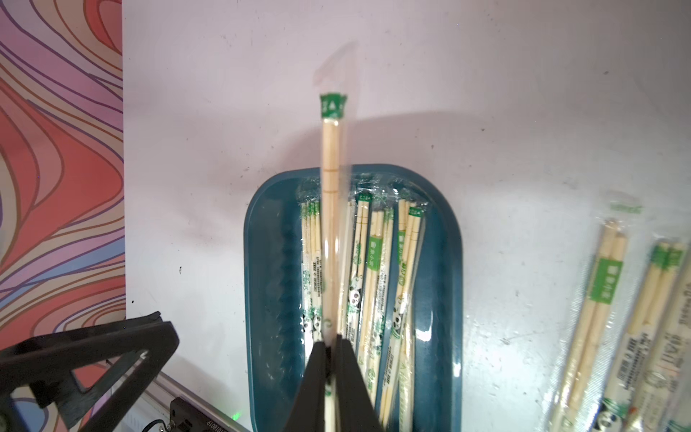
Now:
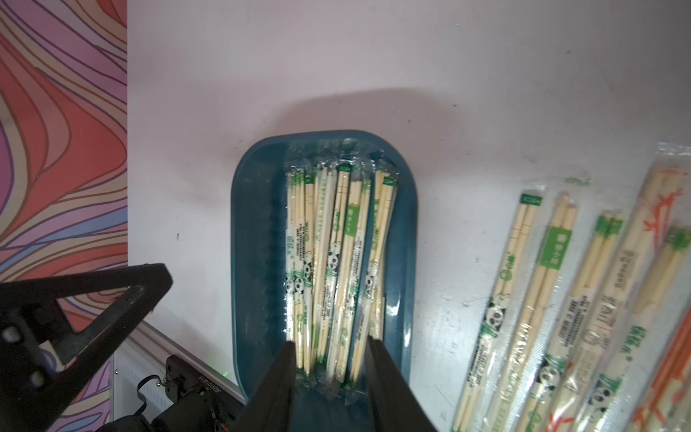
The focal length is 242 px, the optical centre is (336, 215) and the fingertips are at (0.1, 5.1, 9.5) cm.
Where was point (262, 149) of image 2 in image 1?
[276, 185]
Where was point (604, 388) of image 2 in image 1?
out of view
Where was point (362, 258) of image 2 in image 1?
[387, 293]
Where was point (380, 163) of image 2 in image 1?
[404, 192]
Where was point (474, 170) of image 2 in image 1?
[508, 197]
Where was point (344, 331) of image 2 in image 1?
[370, 372]
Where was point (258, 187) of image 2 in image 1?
[270, 221]
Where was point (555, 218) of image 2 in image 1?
[603, 248]
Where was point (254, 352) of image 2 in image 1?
[271, 400]
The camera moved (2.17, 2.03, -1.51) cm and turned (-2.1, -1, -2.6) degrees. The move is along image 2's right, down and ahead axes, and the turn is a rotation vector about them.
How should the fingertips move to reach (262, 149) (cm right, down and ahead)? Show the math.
Same point in image 1: (276, 185)
Lens distortion: small, but non-square pixels can throw off triangulation
Depth by eye ~ 20.7 cm
Right of the camera ~ -6.3 cm
Down from the camera ~ -5.3 cm
Offset = (right, down, depth) - fingertips = (-6.3, -5.3, 20.7) - (0.1, 5.1, 9.5) = (-6.4, -10.4, 11.2) cm
Would closing now pinch that exact spot? no
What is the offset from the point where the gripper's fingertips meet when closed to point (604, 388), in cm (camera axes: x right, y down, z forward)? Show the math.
Same point in image 1: out of view, so can't triangulate
Depth by eye ~ 16.4 cm
Right of the camera ~ 18.2 cm
Down from the camera ~ 10.9 cm
Offset = (right, down, depth) - fingertips = (18.2, 10.9, 16.4) - (0.1, 5.1, 9.5) = (18.1, 5.8, 6.9) cm
Would closing now pinch that exact spot? no
